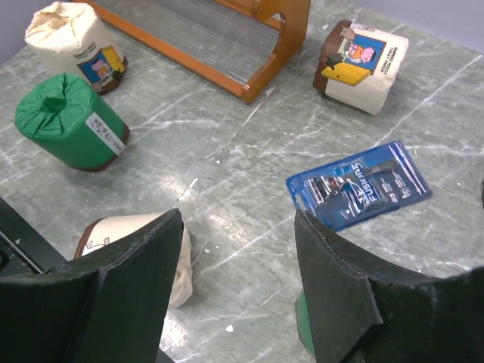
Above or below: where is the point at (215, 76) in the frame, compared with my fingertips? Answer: Above
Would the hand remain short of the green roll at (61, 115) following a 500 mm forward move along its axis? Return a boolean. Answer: False
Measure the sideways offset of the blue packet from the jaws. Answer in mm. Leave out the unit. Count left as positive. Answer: -202
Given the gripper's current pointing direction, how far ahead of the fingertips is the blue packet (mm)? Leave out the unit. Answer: 205
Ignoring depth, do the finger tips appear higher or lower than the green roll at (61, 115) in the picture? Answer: Lower
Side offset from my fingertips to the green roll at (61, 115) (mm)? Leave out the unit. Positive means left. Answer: +251
